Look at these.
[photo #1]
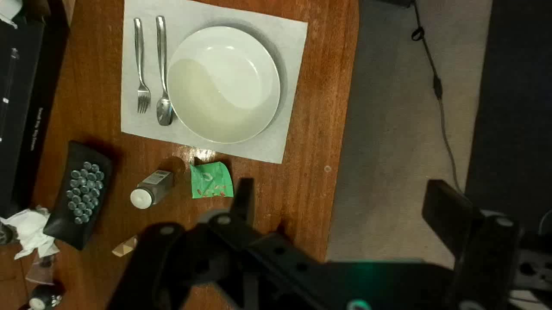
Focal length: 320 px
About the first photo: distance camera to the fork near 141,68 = 63.4 cm
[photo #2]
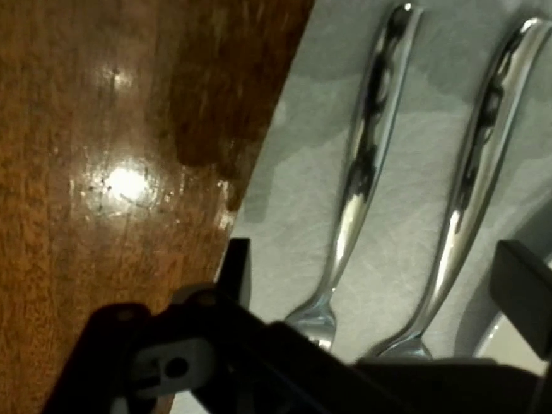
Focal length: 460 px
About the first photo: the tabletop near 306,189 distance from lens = 67.4 cm
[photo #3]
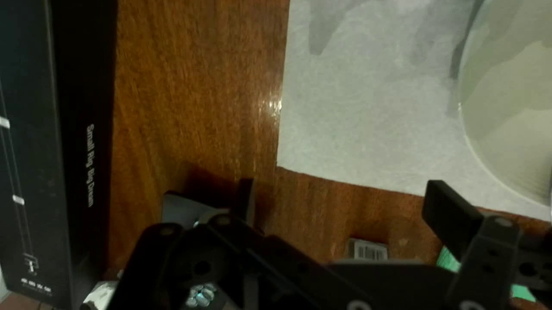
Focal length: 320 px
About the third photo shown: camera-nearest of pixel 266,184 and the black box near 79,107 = the black box near 79,107
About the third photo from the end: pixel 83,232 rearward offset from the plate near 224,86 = 10.4 cm
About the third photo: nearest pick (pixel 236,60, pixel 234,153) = pixel 236,60
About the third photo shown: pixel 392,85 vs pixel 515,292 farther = pixel 515,292
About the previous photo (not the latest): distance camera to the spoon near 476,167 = 17.6 cm
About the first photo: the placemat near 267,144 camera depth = 65.3 cm
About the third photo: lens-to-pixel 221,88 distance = 25.6 cm
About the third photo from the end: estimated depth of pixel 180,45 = 58.7 cm
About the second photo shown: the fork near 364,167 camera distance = 17.1 cm
